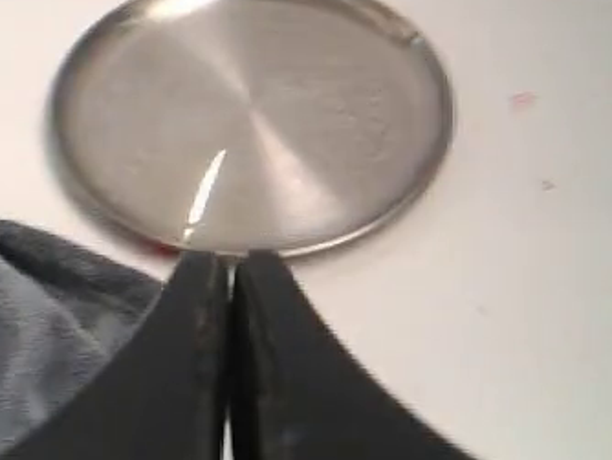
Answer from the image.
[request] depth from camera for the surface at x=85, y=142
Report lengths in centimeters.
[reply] ~56.2 cm.
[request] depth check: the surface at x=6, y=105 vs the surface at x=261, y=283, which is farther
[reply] The surface at x=6, y=105.
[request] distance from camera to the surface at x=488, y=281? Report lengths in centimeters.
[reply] ~51.7 cm.
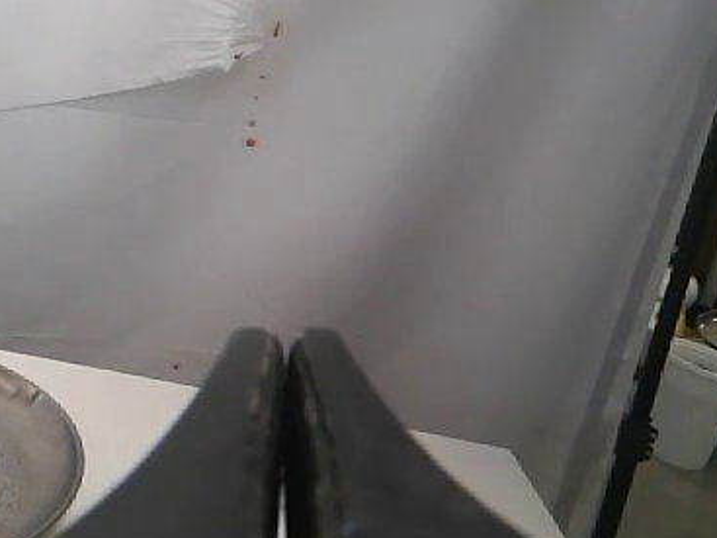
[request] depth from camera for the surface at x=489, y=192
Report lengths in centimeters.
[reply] ~102.9 cm.
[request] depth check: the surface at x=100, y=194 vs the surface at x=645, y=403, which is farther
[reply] The surface at x=645, y=403.
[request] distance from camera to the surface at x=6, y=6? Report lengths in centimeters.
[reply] ~86.9 cm.
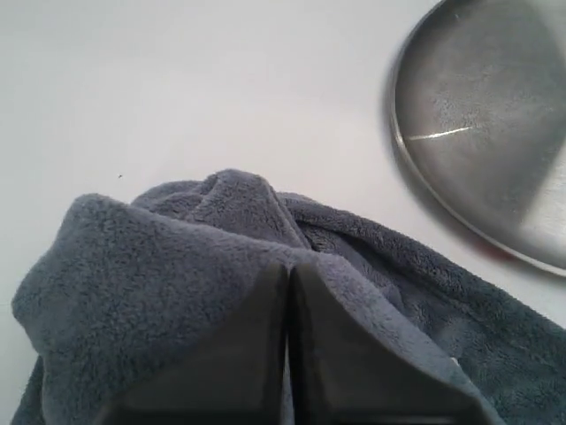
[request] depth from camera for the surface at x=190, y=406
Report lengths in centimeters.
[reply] ~5.2 cm.
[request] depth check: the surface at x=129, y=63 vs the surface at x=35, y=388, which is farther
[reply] The surface at x=129, y=63.
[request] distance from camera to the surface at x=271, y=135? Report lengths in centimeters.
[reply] ~33.6 cm.
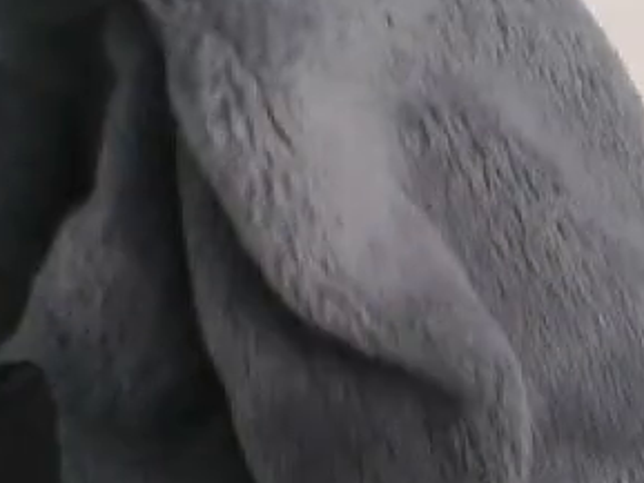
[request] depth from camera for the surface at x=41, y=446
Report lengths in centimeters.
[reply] ~11.9 cm.
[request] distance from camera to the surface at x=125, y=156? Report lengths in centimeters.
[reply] ~17.5 cm.
